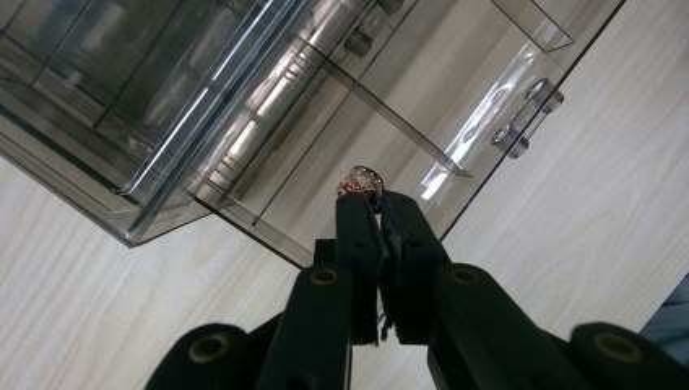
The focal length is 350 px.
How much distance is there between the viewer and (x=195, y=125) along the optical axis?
90mm

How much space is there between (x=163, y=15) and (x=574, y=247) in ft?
0.88

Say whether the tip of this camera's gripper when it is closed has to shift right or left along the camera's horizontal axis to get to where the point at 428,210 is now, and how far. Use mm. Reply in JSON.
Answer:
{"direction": "right", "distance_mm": 38}

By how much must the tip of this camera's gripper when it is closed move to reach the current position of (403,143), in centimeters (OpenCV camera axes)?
(2.3, -3.6, 8.4)

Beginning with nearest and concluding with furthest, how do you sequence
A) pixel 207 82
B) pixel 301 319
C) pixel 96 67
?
pixel 301 319 < pixel 207 82 < pixel 96 67

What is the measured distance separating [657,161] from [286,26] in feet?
0.76

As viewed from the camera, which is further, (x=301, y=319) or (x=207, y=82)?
(x=207, y=82)

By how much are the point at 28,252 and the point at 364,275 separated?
8.52 inches

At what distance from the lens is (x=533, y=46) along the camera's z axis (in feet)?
0.64

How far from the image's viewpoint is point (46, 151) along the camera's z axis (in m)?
0.09

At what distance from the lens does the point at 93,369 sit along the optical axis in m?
0.20

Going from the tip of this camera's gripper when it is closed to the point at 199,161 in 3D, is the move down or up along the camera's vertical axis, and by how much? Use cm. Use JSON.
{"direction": "up", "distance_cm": 1.7}

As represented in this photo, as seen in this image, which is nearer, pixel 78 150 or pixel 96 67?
pixel 78 150

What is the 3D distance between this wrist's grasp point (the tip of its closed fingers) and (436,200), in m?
0.10

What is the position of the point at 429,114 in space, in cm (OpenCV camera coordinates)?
(4.7, -4.5, 19.6)

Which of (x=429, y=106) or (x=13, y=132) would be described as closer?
(x=13, y=132)

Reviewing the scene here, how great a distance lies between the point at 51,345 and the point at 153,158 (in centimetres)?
19.1

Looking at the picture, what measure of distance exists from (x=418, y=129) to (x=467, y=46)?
0.172ft

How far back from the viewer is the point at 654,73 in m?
0.20

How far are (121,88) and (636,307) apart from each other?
327mm

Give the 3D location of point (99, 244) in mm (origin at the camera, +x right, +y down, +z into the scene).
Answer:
(-138, 28, 197)

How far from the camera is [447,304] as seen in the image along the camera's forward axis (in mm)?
65

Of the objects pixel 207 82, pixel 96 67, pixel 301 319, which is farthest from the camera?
pixel 96 67

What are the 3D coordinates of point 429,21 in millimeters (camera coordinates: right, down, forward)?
(46, -94, 191)

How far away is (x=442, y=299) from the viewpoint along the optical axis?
6.7 cm

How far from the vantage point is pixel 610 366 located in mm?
51

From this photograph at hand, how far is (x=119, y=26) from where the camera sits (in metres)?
0.19
